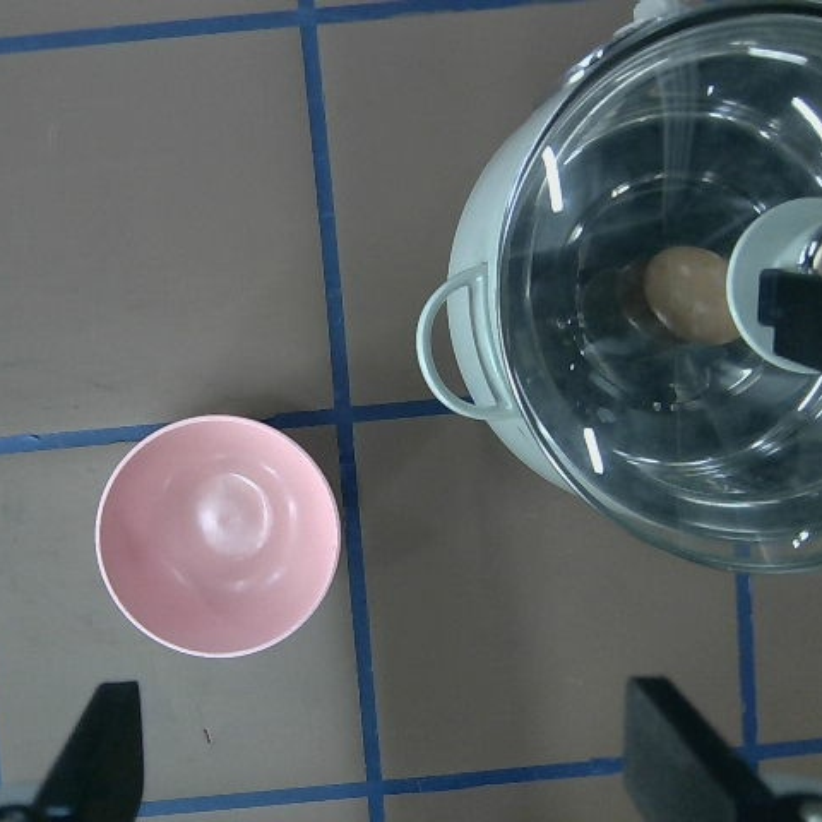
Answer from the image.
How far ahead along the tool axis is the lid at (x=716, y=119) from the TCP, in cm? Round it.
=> 26 cm.
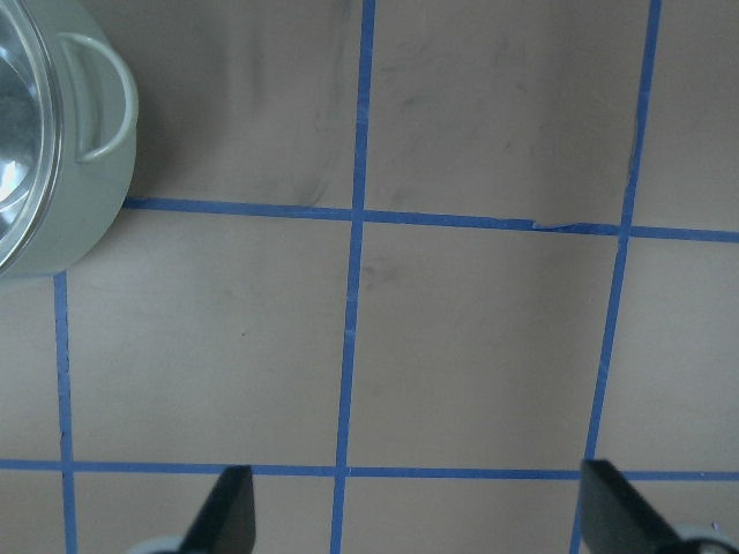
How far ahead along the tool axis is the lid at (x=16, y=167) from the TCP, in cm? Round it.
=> 23 cm.
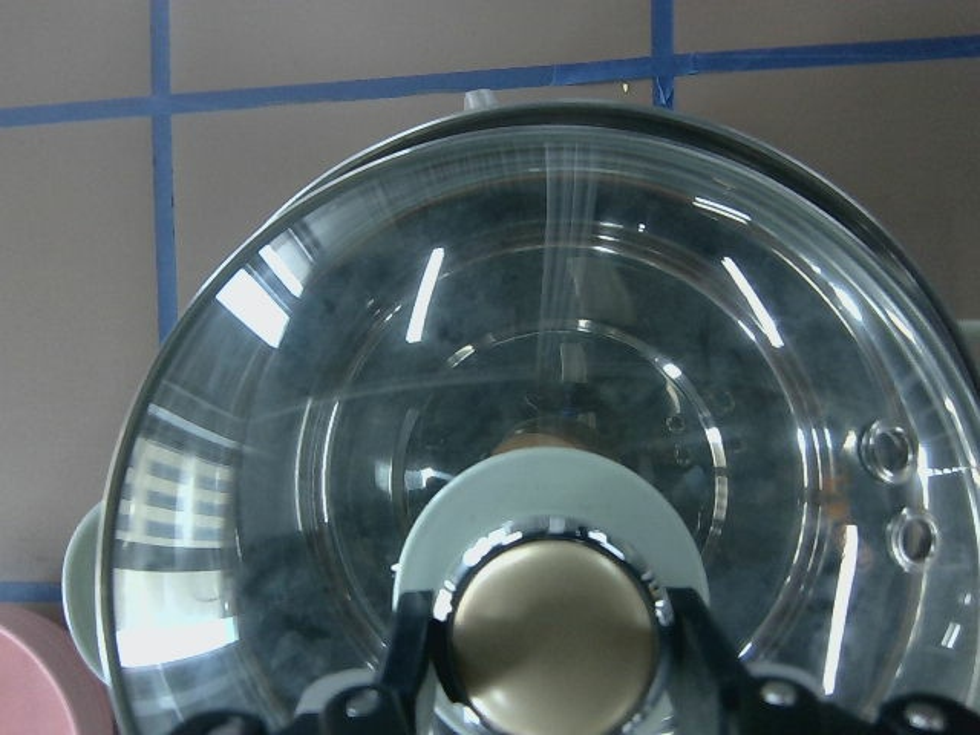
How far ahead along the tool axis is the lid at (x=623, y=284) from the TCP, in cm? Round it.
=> 9 cm.
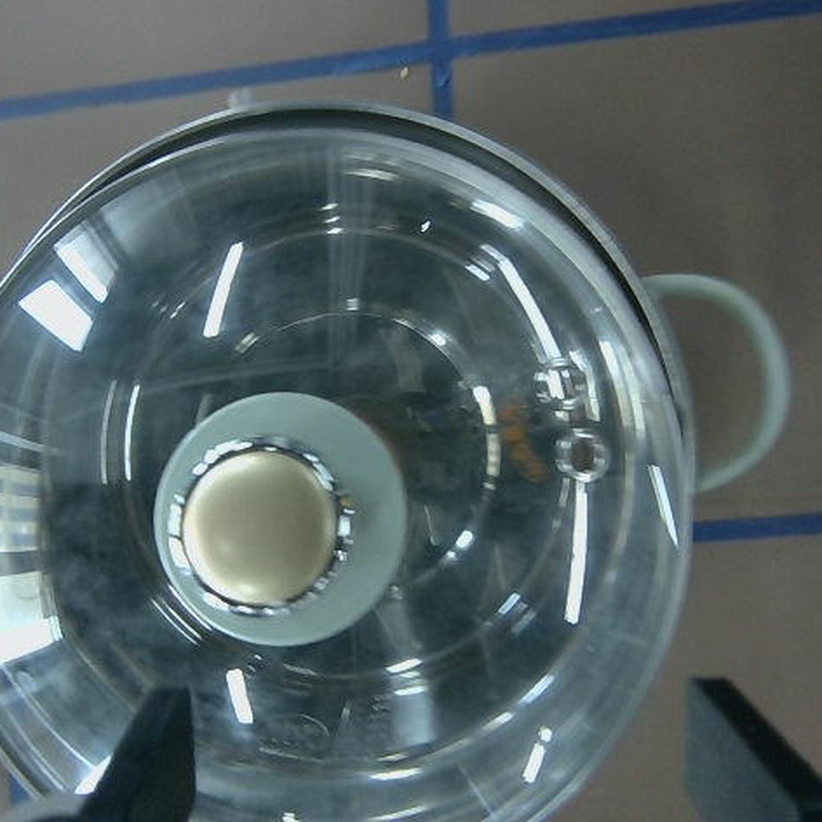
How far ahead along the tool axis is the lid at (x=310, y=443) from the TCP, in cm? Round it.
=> 4 cm.
